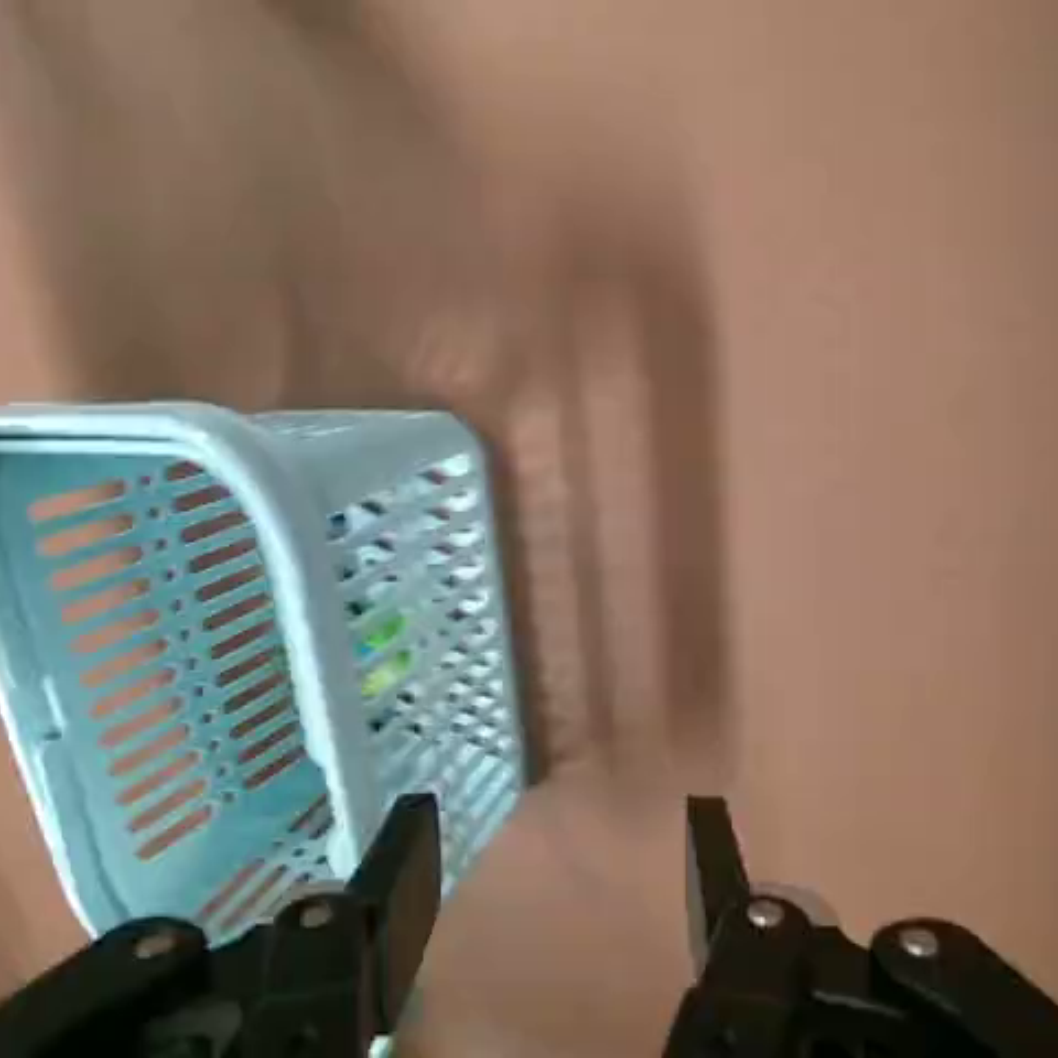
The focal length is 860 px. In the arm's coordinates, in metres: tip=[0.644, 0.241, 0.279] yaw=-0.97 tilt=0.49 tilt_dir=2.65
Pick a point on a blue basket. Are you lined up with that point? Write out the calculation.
Blue basket: at (239, 616)
Spot straight below the gripper: (854, 470)
Error right in the picture ≈ -0.361 m
Error up in the picture ≈ -0.120 m
Picture right, in the arm's axes = (cos(yaw), sin(yaw)) = (cos(-0.97), sin(-0.97)) = (0.565, -0.825)
Picture up, in the arm's axes = (-sin(yaw), cos(yaw)) = (0.825, 0.565)
Move = error right · picture right + error up · picture up = -0.361 · (0.565, -0.825) + (-0.120) · (0.825, 0.565) = (-0.303, 0.230) m
New position = tip + move = (0.644, 0.241) + (-0.303, 0.230) = (0.341, 0.471) m
Length of the move = √((-0.303)² + 0.230²) = 0.380 m
Lined up (within 0.02 m)? 0.380 ≥ 0.02, so no
